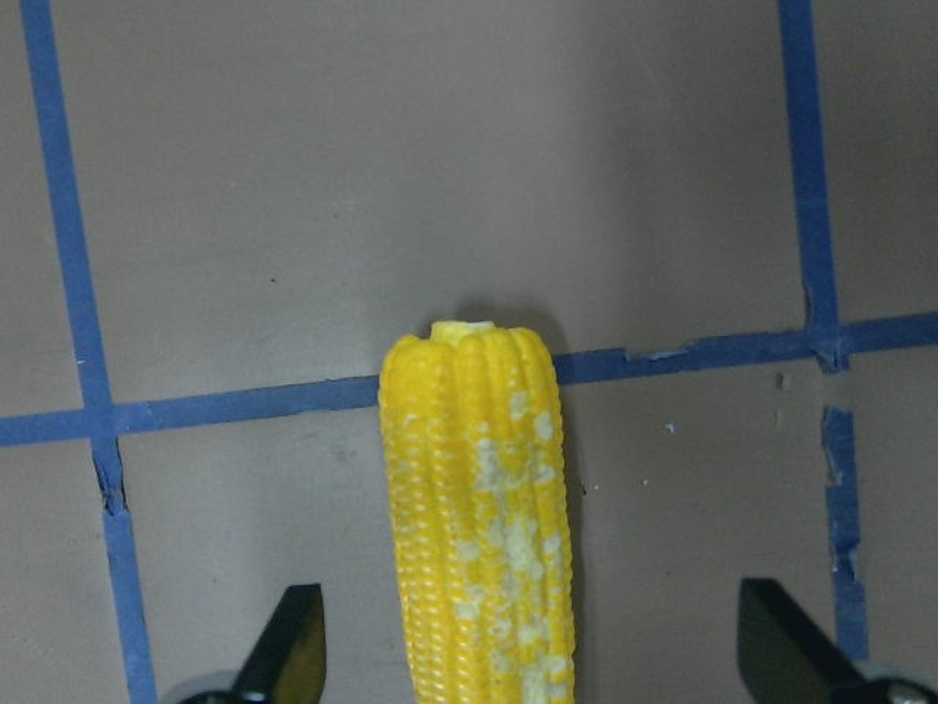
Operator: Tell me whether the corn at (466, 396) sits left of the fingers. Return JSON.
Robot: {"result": true}
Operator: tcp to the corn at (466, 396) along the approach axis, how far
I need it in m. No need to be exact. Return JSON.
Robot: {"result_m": 0.02}
